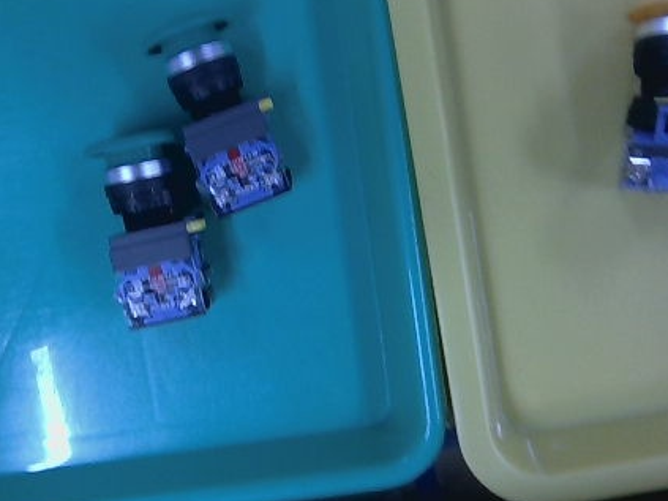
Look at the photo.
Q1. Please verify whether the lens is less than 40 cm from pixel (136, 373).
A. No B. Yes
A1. B

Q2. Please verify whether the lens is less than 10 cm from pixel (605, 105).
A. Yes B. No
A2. B

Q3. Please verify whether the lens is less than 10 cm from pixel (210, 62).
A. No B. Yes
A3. A

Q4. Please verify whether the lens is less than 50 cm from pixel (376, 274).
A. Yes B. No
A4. A

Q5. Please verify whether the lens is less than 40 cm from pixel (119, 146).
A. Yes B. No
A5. A

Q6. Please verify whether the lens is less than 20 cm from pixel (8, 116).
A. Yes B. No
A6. B

